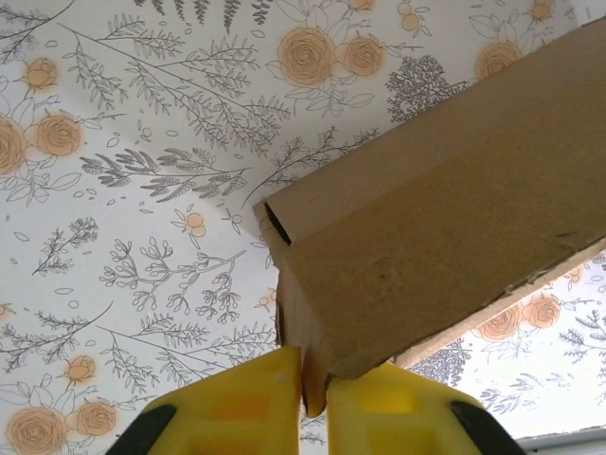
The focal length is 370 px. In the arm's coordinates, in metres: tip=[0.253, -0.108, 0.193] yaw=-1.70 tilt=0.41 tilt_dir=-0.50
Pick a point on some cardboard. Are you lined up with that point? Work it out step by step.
Cardboard: pixel (407, 242)
Where the gripper would land: (274, 257)
Error right in the image ≈ 0.030 m
Error up in the image ≈ 0.029 m
Image right, in the arm's axes = (cos(yaw), sin(yaw)) = (cos(-1.70), sin(-1.70)) = (-0.129, -0.992)
Image up, in the arm's axes = (-sin(yaw), cos(yaw)) = (0.992, -0.129)
Move = error right * image right + error up * image up = 0.030 * (-0.129, -0.992) + 0.029 * (0.992, -0.129) = (0.025, -0.034) m
Goal = tip + move = (0.253, -0.108) + (0.025, -0.034) = (0.278, -0.142) m
Distance to move = sqrt(0.025^2 + (-0.034)^2) = 0.042 m
Lined up (within 0.02 m)? 0.042 >= 0.02, so no
